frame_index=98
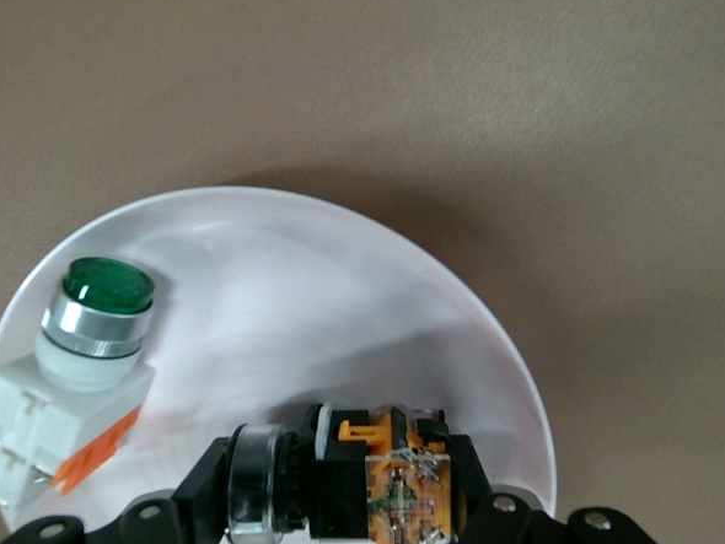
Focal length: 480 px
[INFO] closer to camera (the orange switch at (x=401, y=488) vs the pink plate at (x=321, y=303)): The orange switch
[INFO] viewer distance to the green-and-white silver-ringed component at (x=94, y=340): 13.4 cm
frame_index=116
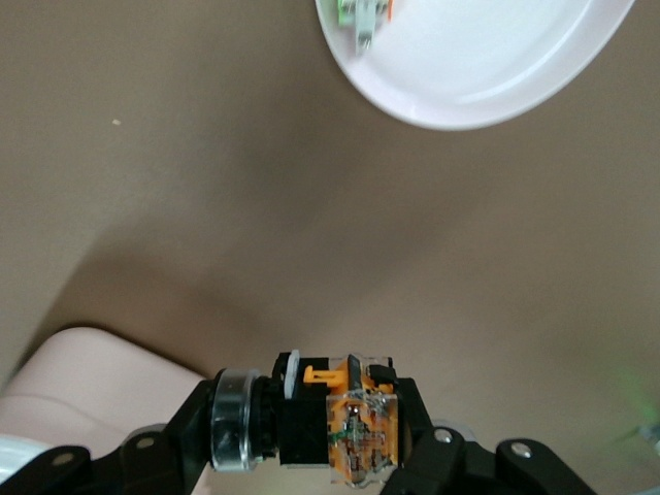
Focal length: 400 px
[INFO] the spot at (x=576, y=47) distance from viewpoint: 25.0 cm
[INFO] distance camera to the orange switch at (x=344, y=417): 13.4 cm
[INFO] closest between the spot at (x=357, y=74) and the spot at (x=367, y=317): The spot at (x=357, y=74)
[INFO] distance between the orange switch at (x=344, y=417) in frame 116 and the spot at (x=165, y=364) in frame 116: 36.4 cm
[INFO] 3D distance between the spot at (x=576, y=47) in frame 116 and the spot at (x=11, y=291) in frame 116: 52.4 cm
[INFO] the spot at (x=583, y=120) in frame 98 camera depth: 13.3 cm
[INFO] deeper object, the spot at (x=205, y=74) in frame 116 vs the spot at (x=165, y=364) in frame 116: The spot at (x=165, y=364) in frame 116
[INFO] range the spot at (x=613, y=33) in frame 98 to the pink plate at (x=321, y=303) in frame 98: 11.3 cm
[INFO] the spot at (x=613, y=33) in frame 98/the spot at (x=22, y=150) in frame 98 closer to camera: The spot at (x=613, y=33) in frame 98
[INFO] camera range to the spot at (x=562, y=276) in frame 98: 14.3 cm
